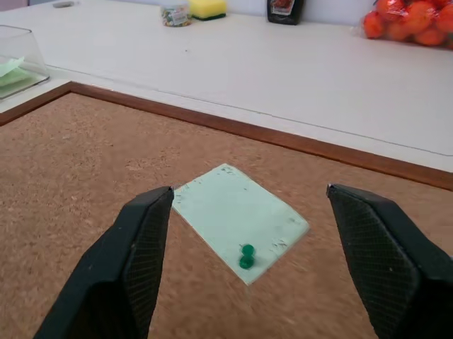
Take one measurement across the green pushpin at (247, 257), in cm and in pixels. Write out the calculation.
True size ≈ 1.3 cm
Endpoints: (245, 269), (250, 244)
Apparent size = √((250 - 245)² + (269 - 244)²) = 25 px
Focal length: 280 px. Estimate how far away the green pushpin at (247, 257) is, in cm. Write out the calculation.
Depth = focal length · true size / apparent size = 280 · 1.3 / 25 = 14.6 cm
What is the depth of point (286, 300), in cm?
12.8
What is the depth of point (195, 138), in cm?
23.0
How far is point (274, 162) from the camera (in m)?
0.206
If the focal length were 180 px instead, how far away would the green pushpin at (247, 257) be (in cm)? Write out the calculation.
Depth = focal length · true size / apparent size = 180 · 1.3 / 25 = 9.4 cm
